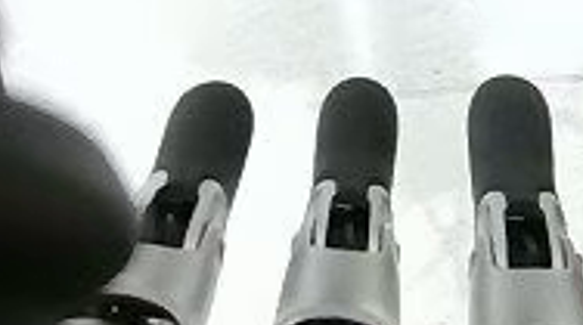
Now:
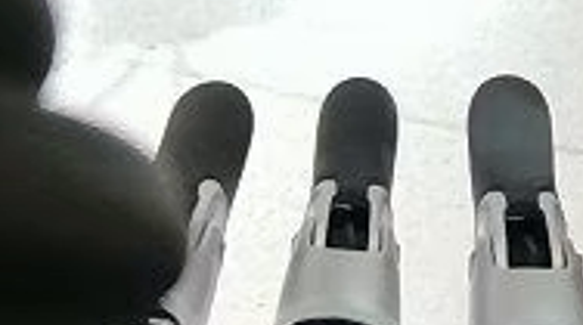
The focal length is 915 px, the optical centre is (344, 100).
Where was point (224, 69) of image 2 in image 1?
[508, 71]
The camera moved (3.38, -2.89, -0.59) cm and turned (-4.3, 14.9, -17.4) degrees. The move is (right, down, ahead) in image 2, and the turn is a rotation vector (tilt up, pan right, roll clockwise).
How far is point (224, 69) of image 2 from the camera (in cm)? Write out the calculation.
Same point in image 1: (508, 71)
Lens distortion: small
Corrected for the turn = (508, 71) rotated by (4.3, -14.9, 17.4) degrees = (283, 18)
Shift in x = 283 − 224 = 59 px
Pixels from centre = 283 − 344 = -61 px
Depth = (focal length × move right − pixels from centre × move ahead) ÷ shift = (915 × 3.38 − (-61) × (-0.59)) ÷ 59 = (3092.7 − 35.99) ÷ 59 = 3056.71 ÷ 59 = 51.8 cm
